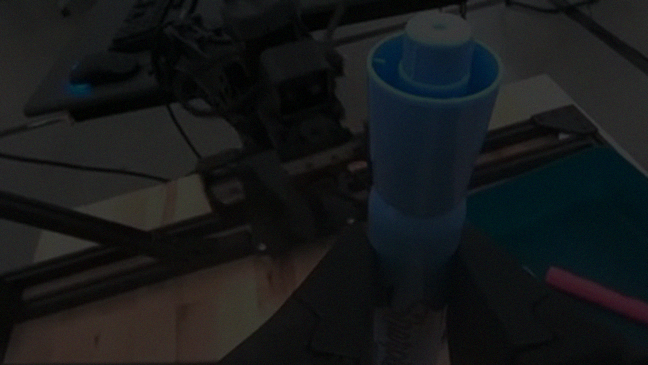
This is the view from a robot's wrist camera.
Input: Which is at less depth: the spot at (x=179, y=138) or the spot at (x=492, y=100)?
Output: Pretty sure it's the spot at (x=492, y=100).
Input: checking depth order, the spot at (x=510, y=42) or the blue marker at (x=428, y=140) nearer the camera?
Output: The closer one is the blue marker at (x=428, y=140).
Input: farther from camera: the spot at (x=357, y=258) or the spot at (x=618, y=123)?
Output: The spot at (x=618, y=123), I'd say.
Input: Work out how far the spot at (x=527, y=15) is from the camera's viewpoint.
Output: Maybe 2.71 metres.
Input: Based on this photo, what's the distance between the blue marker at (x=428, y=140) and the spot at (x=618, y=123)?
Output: Looks like 2.22 metres.
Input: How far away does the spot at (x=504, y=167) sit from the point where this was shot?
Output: About 0.67 metres.
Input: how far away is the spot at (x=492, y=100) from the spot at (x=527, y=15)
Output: ~2.95 metres
